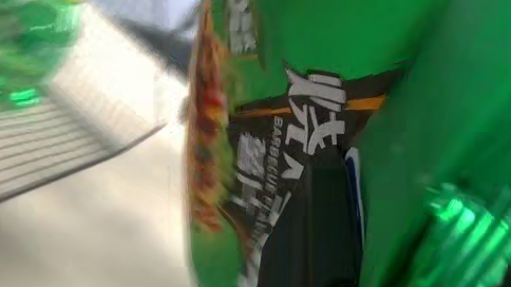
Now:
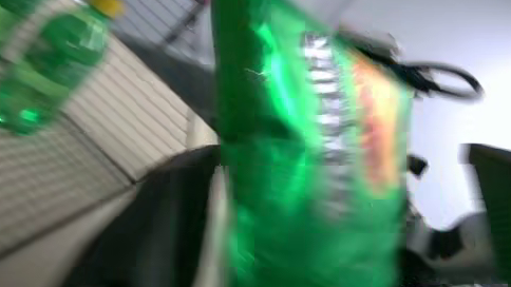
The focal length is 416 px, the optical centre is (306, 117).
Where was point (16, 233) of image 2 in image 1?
[4, 186]
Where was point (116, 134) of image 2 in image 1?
[108, 108]
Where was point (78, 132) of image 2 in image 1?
[71, 107]
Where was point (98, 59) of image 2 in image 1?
[68, 38]
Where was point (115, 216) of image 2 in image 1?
on the gripper
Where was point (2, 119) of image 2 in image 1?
out of view
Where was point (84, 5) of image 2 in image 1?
out of view
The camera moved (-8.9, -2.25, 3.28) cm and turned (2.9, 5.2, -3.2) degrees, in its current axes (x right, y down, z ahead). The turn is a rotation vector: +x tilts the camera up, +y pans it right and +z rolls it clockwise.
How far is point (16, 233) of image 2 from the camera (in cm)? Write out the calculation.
Match in image 1: (4, 186)
Lens distortion: too large to triangulate
Depth ≈ 29.8 cm
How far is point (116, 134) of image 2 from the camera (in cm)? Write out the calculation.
Match in image 1: (108, 108)
Lens distortion: small
Without the rotation = (108, 108) rotated by (-2.9, -5.2, 3.2) degrees = (60, 116)
Parallax in x = 60 - 116 = -56 px
Pixels from centre = 60 - 306 = -246 px
Depth = (focal length × move right - pixels from centre × move ahead) / parallax = (416 × (-8.9) - (-246) × 3.28) / (-56) = (-3702.4 - (-806.88)) / (-56) = -2895.52 / (-56) = 51.7 cm
